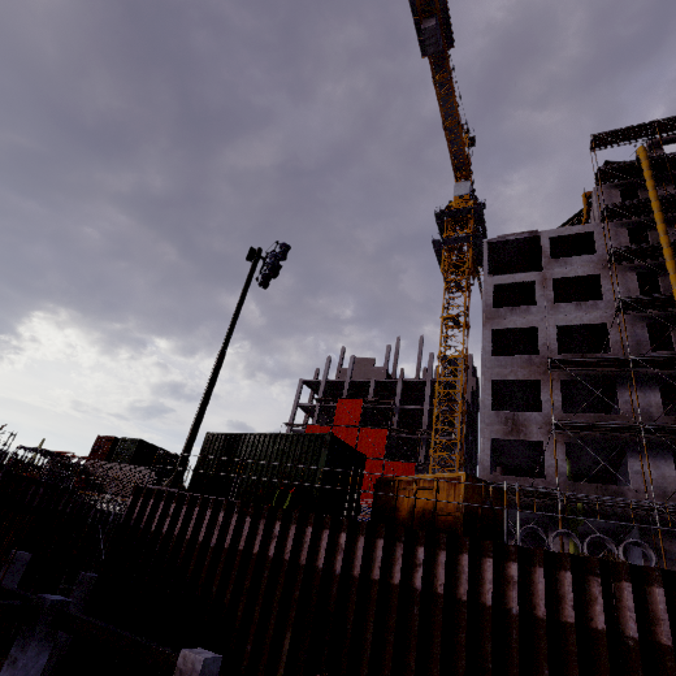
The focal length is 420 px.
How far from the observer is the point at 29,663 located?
967 centimetres

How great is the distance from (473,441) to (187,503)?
55.4 meters

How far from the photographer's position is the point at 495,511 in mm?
11211

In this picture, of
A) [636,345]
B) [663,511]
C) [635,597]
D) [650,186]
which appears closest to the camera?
[635,597]

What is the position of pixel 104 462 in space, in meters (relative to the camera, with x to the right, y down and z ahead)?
(-18.34, 9.77, 32.29)

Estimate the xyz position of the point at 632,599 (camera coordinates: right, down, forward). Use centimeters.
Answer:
(557, 496, 793)

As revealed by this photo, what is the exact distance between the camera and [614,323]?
87.4 feet

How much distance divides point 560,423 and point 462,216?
35166mm

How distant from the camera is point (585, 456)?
26947 mm

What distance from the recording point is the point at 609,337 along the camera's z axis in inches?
1047

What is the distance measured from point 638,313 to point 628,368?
4.10 m

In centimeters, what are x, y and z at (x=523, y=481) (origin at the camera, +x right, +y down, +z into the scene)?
(1058, 824, 2393)

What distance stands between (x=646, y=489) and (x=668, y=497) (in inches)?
35.7

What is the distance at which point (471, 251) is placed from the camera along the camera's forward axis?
157 feet

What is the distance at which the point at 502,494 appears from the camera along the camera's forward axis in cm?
1172

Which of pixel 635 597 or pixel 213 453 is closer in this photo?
pixel 635 597

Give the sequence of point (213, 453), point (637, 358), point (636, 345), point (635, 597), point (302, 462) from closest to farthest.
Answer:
point (635, 597) → point (302, 462) → point (213, 453) → point (637, 358) → point (636, 345)

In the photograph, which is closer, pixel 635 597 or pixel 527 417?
pixel 635 597

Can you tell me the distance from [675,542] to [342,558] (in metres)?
19.2

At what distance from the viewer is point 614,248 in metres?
27.4

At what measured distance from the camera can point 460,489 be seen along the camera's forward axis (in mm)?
11051

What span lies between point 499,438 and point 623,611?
18.3 m

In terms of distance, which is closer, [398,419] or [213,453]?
[213,453]
